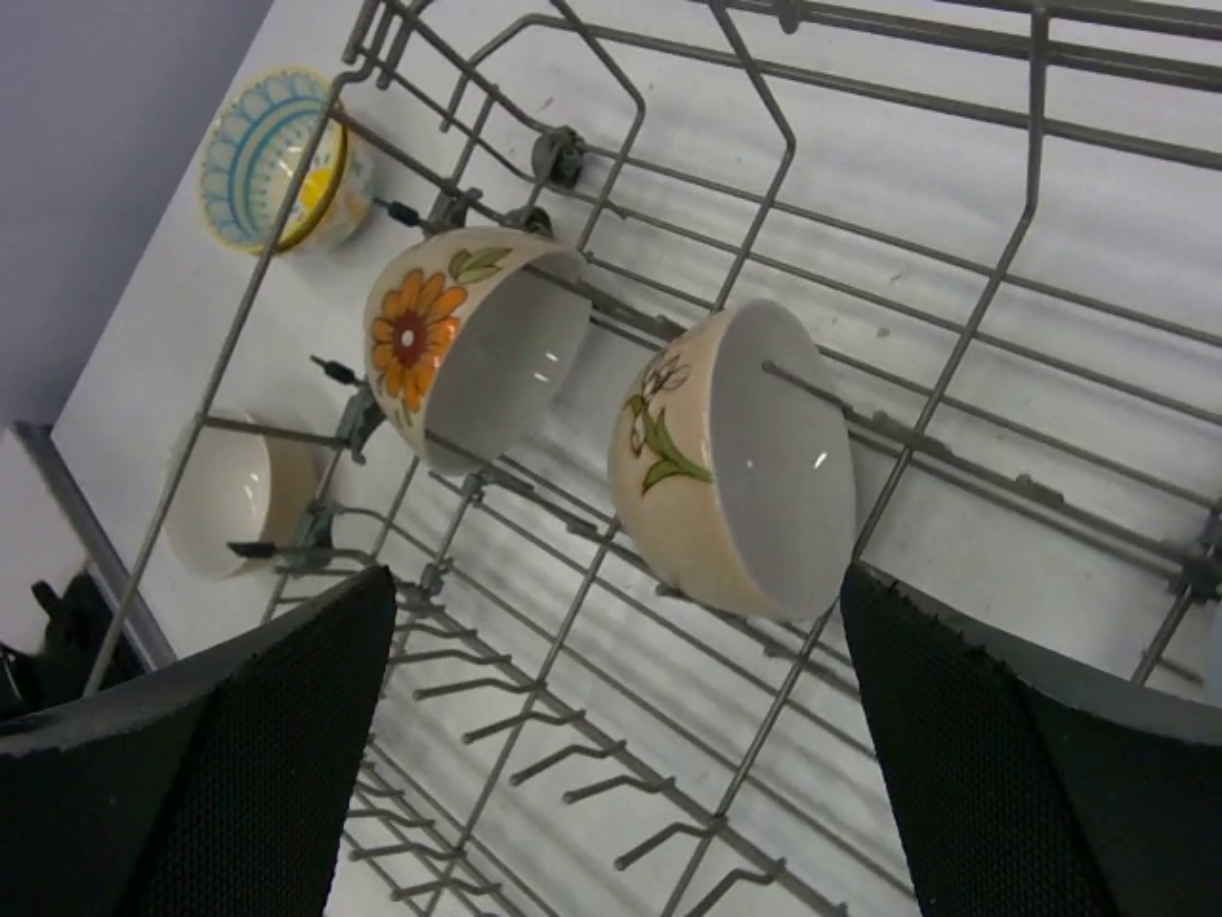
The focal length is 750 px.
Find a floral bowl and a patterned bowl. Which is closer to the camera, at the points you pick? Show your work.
Floral bowl: at (430, 333), depth ≈ 28.8 cm
Patterned bowl: at (260, 132), depth ≈ 51.0 cm
Depths: 28.8 < 51.0
Answer: floral bowl
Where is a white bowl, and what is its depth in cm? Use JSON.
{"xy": [249, 486], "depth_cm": 55.3}
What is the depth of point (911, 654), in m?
0.111
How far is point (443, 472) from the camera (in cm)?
33.7
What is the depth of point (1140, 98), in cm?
30.6
